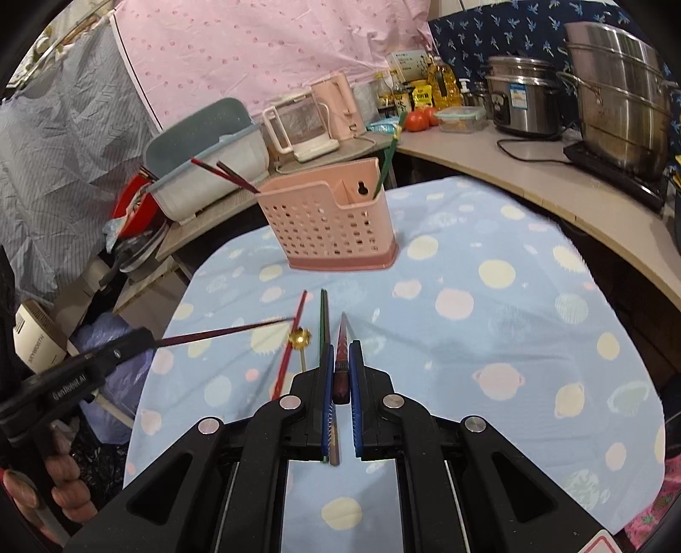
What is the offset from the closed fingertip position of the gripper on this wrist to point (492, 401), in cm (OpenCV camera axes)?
(13.6, 6.9, 6.8)

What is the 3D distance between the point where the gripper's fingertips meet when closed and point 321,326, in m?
0.20

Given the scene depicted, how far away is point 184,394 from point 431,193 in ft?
1.89

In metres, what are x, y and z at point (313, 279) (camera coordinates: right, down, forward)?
(-0.045, -0.010, 0.408)

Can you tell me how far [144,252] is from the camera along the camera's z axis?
0.70 metres

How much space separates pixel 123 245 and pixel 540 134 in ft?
4.51

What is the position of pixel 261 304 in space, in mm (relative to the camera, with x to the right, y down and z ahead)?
(-128, 28, 402)

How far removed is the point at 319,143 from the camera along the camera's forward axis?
0.75 meters

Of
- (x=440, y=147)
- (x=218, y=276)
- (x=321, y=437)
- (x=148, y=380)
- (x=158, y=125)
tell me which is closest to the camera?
(x=321, y=437)

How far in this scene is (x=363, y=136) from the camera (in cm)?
79.4

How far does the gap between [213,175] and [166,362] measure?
21.70 inches

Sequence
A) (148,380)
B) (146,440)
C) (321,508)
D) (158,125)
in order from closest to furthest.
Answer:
(321,508)
(146,440)
(148,380)
(158,125)

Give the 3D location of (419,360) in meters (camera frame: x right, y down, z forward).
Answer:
(0.079, 0.076, 0.256)

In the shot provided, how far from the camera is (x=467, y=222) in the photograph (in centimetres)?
39.8

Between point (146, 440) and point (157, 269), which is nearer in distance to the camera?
point (146, 440)

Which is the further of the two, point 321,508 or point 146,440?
point 146,440

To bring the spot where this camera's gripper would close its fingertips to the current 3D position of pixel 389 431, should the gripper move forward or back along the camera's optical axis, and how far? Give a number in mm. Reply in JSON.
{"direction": "back", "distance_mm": 64}

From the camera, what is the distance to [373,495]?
0.17 m

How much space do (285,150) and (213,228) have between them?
34.4 centimetres

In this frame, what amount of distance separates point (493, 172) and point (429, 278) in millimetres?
315

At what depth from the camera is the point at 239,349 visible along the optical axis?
1.128 feet

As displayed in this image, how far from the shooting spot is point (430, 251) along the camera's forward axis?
37.2cm

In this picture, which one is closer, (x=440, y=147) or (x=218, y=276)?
(x=218, y=276)

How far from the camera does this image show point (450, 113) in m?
0.66

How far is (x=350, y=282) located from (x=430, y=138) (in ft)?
2.02

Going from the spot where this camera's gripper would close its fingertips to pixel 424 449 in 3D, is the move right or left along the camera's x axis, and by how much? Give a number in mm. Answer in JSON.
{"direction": "right", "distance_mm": 19}

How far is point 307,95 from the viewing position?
2.152 ft
